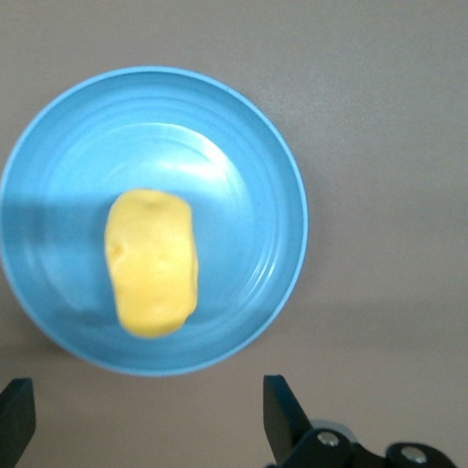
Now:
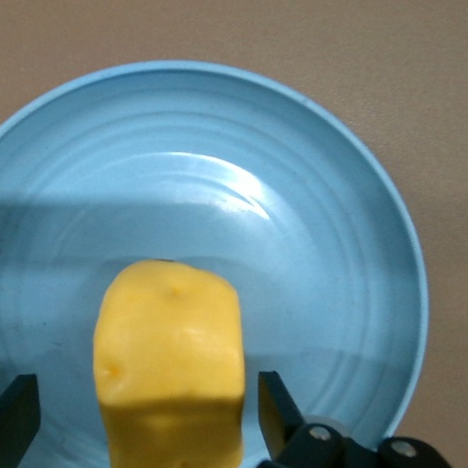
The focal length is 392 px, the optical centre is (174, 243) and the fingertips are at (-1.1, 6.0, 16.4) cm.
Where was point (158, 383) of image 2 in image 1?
[143, 254]
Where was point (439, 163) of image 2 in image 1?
[323, 127]
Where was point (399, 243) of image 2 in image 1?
[291, 177]
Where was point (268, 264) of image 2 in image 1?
[214, 195]
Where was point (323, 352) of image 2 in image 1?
[250, 252]
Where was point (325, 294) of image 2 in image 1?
[251, 213]
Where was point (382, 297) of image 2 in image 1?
[285, 214]
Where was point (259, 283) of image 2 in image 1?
[208, 208]
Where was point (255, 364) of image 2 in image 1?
[206, 263]
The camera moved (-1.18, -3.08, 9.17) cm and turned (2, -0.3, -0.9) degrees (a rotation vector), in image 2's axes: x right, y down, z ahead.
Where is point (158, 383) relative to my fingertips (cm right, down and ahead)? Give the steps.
In image 1: (143, 254)
Lens distortion: small
Corrected for the turn = (143, 254) rotated by (-2, 0.3, 0.9) degrees = (145, 267)
Parallax in y = 267 − 383 = -116 px
Pixels from centre = 267 − 243 = 24 px
Depth = (focal length × move down − pixels from centre × move ahead) ÷ parallax = (392 × (-3.08) − 24 × 9.17) ÷ (-116) = (-1207.36 − 220.08) ÷ (-116) = -1427.44 ÷ (-116) = 12.3 cm
Right of the camera = (x − centre x) × depth ÷ focal length = (158 − 174) × 12.3 ÷ 392 = -0.5 cm
Down from the camera = (y − centre y) × depth ÷ focal length = (383 − 243) × 12.3 ÷ 392 = 4.4 cm
Offset = (right, down, depth) − fingertips = (-0.5, 4.4, 12.3) − (-1.1, 6.0, 16.4) = (0.6, -1.6, -4.1) cm
Would closing now pinch that exact spot? no
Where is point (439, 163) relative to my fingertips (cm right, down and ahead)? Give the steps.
In image 1: (323, 127)
Lens distortion: small
Corrected for the turn = (323, 127) rotated by (-2, 0.3, 0.9) degrees = (326, 144)
Parallax in x = 326 − 439 = -113 px
Pixels from centre = 326 − 174 = 152 px
Depth = (focal length × move right − pixels from centre × move ahead) ÷ parallax = (392 × (-1.18) − 152 × 9.17) ÷ (-113) = (-462.56 − 1393.84) ÷ (-113) = -1856.4 ÷ (-113) = 16.4 cm
Right of the camera = (x − centre x) × depth ÷ focal length = (439 − 174) × 16.4 ÷ 392 = 11.1 cm
Down from the camera = (y − centre y) × depth ÷ focal length = (163 − 243) × 16.4 ÷ 392 = -3.3 cm
Offset = (right, down, depth) − fingertips = (11.1, -3.3, 16.4) − (-1.1, 6.0, 16.4) = (12.2, -9.3, 0.0) cm
Would closing now pinch that exact spot? no
